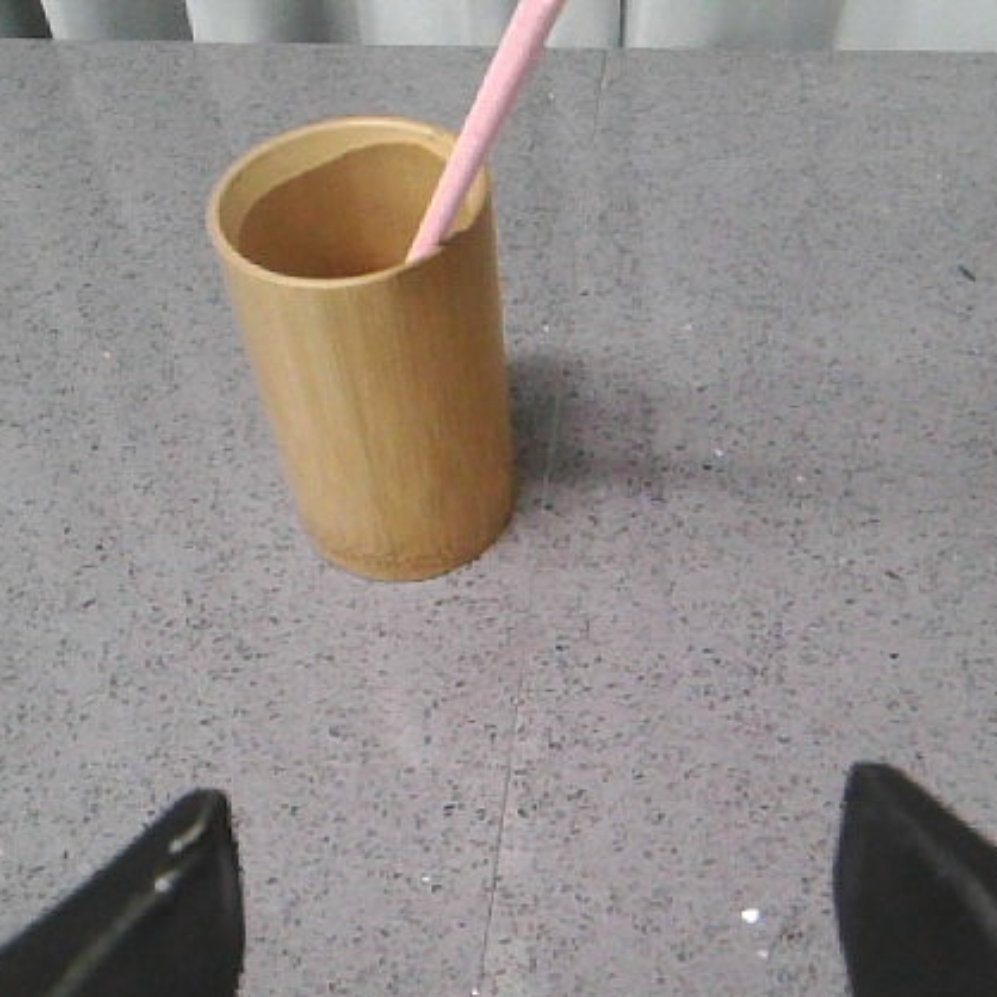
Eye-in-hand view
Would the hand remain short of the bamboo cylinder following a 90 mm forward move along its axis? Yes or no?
Yes
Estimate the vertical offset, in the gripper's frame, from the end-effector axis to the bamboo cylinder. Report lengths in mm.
up 7
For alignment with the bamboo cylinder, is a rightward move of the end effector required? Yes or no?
No
